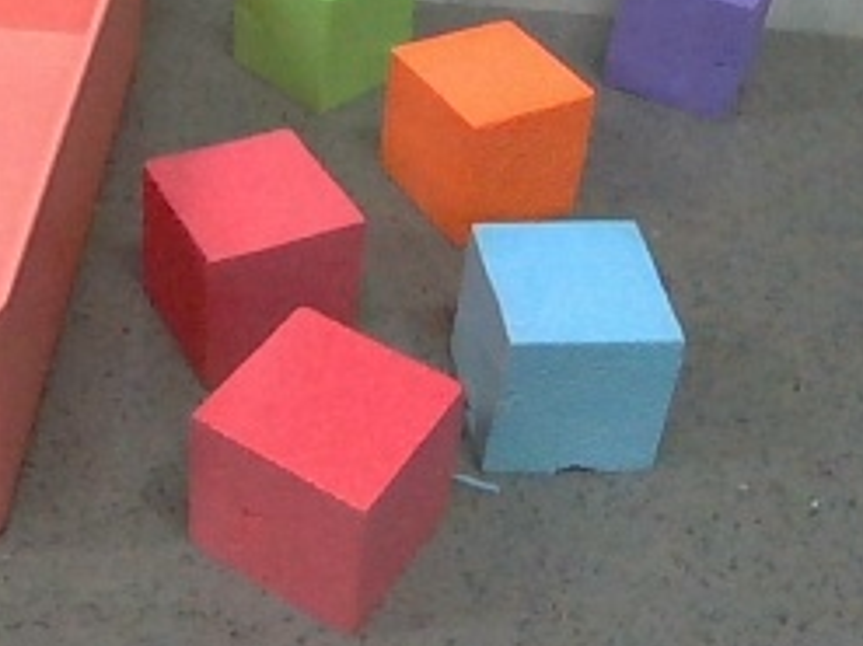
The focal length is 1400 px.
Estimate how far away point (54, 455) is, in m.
0.457
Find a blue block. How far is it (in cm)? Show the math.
Location: (564, 323)
Opposite edges: (567, 221), (567, 469)
Size in pixels = 469 - 221 = 248 px
True size ≈ 8.2 cm
Depth = focal length * true size / size in pixels = 1400 * 8.2 / 248 = 46.3 cm
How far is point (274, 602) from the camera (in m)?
0.415
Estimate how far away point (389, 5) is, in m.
0.641
